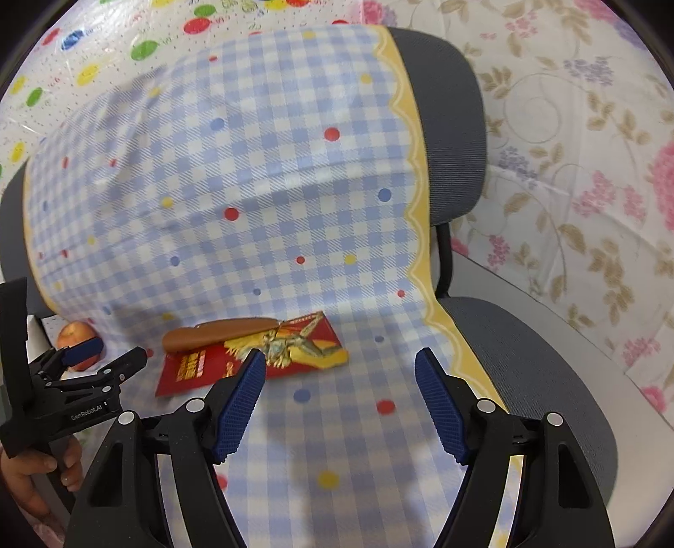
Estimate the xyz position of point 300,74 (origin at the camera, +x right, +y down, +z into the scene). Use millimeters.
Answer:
(-40, -218, 197)

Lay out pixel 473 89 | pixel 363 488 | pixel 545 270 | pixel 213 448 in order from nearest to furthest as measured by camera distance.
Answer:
pixel 213 448 < pixel 363 488 < pixel 473 89 < pixel 545 270

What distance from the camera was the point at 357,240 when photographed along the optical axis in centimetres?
28.1

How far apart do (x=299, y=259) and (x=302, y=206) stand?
0.196ft

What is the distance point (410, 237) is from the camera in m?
0.286

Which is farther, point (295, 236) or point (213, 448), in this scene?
point (295, 236)

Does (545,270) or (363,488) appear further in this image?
(545,270)

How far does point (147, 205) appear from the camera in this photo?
0.208 m

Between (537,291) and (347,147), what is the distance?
0.359m

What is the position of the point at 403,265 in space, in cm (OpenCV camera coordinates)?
(7.5, -2.5, 30.1)

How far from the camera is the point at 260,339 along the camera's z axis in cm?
26.4

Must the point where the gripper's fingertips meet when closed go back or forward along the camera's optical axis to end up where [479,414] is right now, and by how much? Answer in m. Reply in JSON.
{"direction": "back", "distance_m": 0.062}

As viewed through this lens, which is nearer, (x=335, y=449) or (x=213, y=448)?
(x=213, y=448)

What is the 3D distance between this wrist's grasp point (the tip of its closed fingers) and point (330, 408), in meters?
0.095

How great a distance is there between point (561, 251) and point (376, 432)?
348 millimetres

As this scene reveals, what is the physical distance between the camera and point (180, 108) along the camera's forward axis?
0.596 ft

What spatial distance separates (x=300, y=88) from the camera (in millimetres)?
203

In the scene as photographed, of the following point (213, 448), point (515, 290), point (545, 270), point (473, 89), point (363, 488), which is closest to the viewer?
point (213, 448)

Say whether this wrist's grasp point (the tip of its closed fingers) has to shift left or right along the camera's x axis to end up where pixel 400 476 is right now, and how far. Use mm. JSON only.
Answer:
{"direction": "right", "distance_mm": 42}

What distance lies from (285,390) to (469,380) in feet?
0.538

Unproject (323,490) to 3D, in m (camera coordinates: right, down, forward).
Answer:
(-0.011, 0.141, 0.139)

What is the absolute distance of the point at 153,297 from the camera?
0.252m

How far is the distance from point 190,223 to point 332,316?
190 millimetres

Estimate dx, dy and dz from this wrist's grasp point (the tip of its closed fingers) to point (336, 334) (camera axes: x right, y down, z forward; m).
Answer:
(-0.005, 0.014, 0.146)

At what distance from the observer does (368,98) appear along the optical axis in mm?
213

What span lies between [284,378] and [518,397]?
0.701 feet

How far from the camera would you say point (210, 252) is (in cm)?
25.6
